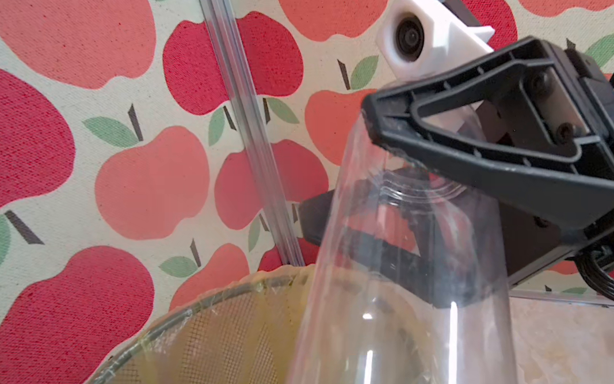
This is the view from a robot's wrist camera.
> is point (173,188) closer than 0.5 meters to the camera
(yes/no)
No.
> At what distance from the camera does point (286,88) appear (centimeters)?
71.6 centimeters.
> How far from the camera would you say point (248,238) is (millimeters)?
781 millimeters.
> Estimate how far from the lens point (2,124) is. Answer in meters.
0.482 meters.
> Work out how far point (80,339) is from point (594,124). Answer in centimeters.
57.9 centimeters.
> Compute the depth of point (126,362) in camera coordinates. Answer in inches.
12.3 inches.
